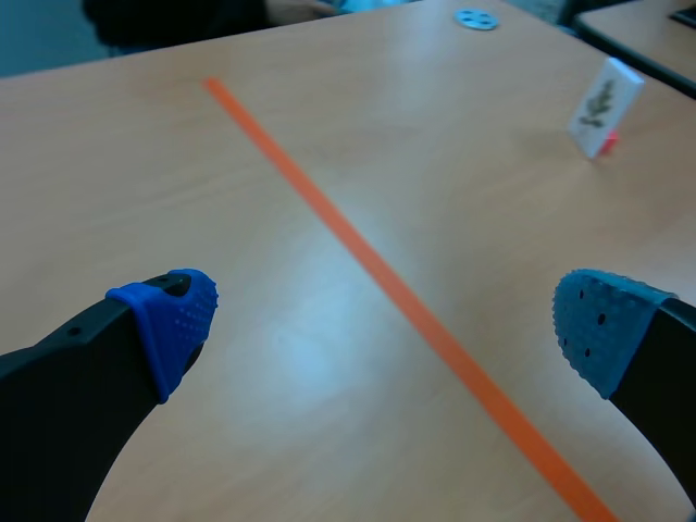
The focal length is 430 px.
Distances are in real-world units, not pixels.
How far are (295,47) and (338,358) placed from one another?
0.412 m

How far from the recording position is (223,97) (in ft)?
1.494

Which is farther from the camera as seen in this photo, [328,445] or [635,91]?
[635,91]

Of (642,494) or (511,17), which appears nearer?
(642,494)

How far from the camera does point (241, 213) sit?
1.191 ft

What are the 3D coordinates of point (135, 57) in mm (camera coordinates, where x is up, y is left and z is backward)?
(243, 247, -484)

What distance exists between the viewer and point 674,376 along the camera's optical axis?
0.077 metres

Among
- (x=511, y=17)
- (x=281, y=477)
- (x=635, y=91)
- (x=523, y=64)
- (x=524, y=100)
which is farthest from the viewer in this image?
(x=511, y=17)

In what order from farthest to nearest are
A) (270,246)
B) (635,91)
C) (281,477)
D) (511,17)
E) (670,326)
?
(511,17)
(635,91)
(270,246)
(281,477)
(670,326)

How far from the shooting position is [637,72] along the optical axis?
2.048 feet

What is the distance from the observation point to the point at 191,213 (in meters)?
0.357

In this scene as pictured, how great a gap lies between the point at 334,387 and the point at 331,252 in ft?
0.369

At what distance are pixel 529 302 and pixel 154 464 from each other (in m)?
0.286

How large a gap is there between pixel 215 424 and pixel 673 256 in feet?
1.353

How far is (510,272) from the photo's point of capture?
1.168 ft

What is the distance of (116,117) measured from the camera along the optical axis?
16.50 inches

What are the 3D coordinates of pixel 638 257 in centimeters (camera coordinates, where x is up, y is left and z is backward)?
(1.1, -25.8, -38.0)

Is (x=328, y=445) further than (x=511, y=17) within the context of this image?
No

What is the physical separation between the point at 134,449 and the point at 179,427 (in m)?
0.027

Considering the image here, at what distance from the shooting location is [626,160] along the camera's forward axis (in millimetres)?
465

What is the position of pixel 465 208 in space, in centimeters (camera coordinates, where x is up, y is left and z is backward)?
(5.6, -10.5, -39.4)

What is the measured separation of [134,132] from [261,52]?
0.629ft

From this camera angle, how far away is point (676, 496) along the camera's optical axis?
26.6 centimetres
